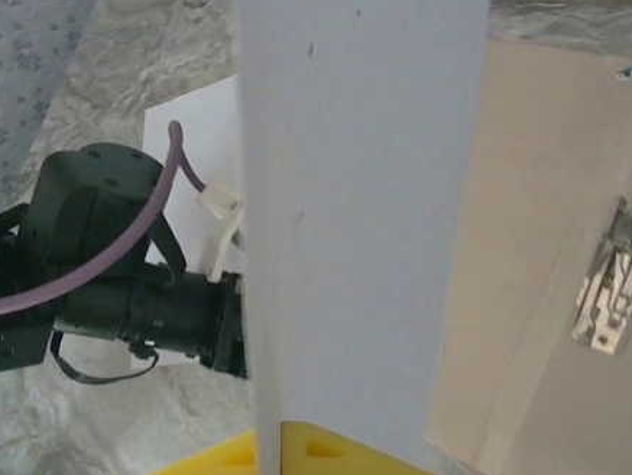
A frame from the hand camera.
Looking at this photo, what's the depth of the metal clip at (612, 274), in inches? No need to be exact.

15 inches

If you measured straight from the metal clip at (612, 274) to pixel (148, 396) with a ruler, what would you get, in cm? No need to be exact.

40 centimetres

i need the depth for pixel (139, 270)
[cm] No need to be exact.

35 centimetres

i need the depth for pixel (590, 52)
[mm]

435 millimetres

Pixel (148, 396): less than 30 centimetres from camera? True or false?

False

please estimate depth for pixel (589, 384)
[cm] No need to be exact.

37 centimetres

